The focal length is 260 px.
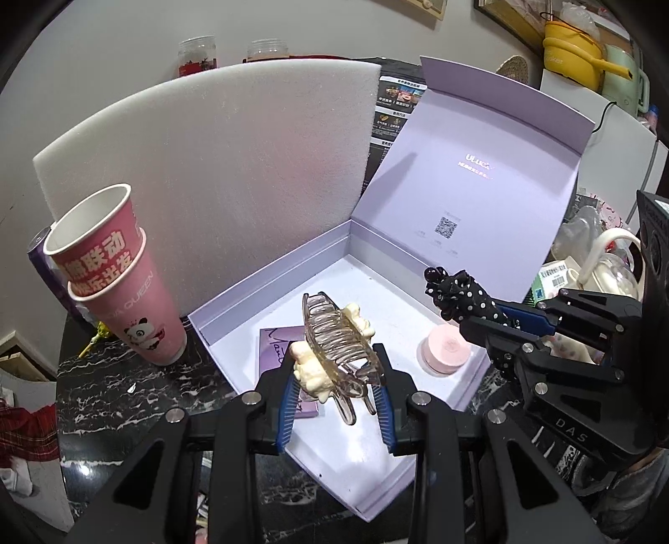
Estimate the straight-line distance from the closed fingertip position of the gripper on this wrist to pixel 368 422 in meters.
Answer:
0.12

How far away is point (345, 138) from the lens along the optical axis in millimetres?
229

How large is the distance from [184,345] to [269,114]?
24.5 centimetres

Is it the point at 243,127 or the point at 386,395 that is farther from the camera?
the point at 243,127

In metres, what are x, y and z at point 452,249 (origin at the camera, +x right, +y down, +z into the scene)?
(0.125, -0.036, 0.248)

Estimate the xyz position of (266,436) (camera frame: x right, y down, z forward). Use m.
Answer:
(-0.020, 0.046, 0.066)

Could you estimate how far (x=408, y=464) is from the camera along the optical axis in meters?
0.18

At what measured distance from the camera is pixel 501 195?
21.7 centimetres

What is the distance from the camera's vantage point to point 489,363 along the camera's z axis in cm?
18.8

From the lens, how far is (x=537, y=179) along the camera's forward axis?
19.2 cm

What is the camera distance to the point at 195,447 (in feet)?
0.20

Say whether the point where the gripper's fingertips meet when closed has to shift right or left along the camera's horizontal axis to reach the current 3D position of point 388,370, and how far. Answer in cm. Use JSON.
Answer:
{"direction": "right", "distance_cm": 2.2}

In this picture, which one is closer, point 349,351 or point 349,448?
point 349,351

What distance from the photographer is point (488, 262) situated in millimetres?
226

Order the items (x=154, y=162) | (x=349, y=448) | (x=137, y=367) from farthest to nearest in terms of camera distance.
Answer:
(x=137, y=367), (x=349, y=448), (x=154, y=162)

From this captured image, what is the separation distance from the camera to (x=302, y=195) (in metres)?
0.25

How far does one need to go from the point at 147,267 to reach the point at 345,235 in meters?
0.23

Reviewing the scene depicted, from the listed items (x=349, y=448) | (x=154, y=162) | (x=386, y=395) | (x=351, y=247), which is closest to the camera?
(x=386, y=395)

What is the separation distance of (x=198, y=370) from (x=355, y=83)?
1.055 ft

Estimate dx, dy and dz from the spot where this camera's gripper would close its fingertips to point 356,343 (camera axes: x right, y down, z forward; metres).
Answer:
(0.010, -0.010, -0.027)

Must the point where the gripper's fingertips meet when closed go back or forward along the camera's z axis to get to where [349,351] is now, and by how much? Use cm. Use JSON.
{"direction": "back", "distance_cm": 3.1}

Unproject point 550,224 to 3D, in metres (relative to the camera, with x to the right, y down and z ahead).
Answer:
(0.223, -0.061, 0.189)

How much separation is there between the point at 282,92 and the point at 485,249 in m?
0.24

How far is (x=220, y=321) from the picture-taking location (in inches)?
9.42

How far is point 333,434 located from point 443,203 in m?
0.26

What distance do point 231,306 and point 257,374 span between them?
0.07 meters
